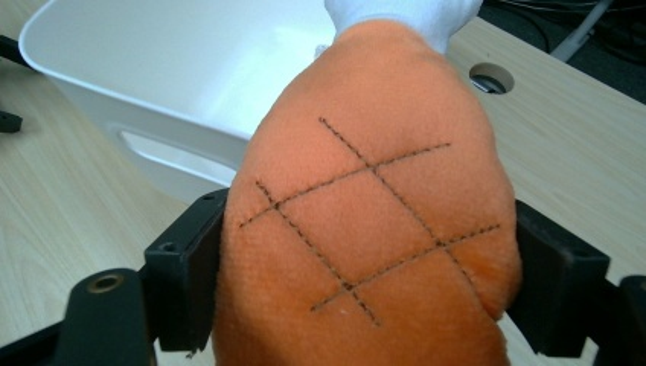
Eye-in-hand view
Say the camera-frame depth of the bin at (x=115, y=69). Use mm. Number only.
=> 225
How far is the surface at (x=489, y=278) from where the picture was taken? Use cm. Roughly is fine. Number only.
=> 7
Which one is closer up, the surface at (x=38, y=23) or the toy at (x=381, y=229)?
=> toy at (x=381, y=229)
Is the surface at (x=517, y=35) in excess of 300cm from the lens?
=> No
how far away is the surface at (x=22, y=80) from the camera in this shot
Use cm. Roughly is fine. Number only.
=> 36
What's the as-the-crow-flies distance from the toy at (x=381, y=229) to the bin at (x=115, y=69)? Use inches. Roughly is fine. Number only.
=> 9
